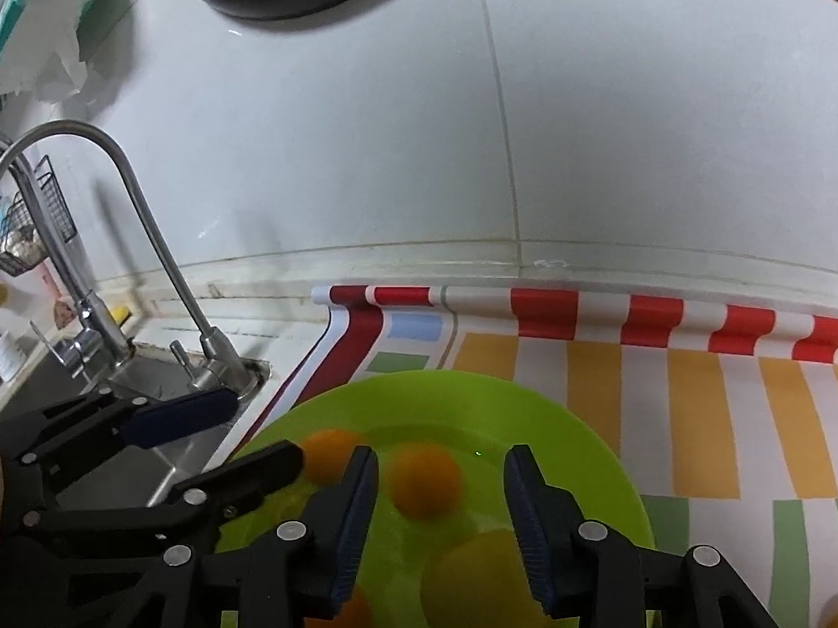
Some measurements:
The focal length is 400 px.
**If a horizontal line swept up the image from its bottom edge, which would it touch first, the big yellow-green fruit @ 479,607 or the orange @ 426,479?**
The big yellow-green fruit

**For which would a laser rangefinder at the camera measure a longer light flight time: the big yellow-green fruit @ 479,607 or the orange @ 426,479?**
The orange

